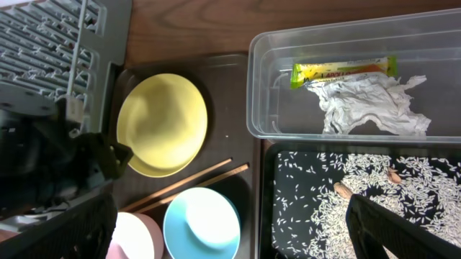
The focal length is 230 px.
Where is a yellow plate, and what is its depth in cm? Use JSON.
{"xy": [162, 121], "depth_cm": 43.1}
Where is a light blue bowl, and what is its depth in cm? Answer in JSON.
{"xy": [186, 247], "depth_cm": 35.8}
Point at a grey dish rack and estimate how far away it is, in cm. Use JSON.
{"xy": [65, 35], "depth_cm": 45.6}
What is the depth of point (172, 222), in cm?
36.1
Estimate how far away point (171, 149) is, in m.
0.42
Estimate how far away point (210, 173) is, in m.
0.39
